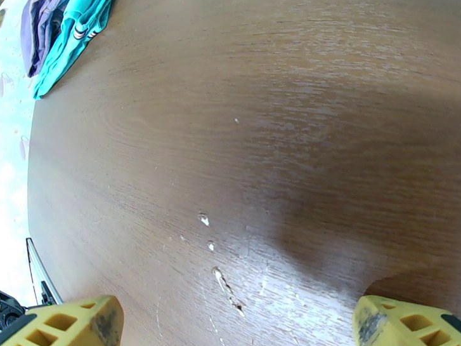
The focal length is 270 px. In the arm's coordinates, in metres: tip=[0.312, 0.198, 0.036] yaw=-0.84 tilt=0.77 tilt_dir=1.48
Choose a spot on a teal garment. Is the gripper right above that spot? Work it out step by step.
Teal garment: pixel (87, 9)
Where the gripper would land: (284, 288)
Gap right in the picture ≈ -0.193 m
Gap up in the picture ≈ 0.233 m
Picture right, in the arm's axes = (cos(yaw), sin(yaw)) = (cos(-0.84), sin(-0.84)) = (0.667, -0.745)
Picture up, in the arm's axes = (-sin(yaw), cos(yaw)) = (0.745, 0.667)
Move = gap right · picture right + gap up · picture up = -0.193 · (0.667, -0.745) + 0.233 · (0.745, 0.667) = (0.045, 0.299) m
Target = tip + move = (0.312, 0.198) + (0.045, 0.299) = (0.357, 0.497) m
Distance to move = √(0.045² + 0.299²) = 0.302 m
Lined up (within 0.02 m)? 0.302 ≥ 0.02, so no
